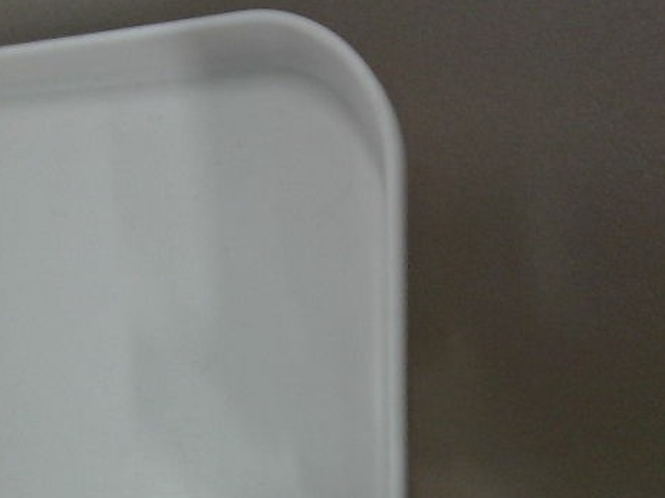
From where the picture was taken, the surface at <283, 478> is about 19 centimeters away.
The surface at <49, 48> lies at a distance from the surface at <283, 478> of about 15 centimeters.
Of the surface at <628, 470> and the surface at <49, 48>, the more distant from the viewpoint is the surface at <49, 48>.
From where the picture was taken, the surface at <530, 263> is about 18 centimeters away.
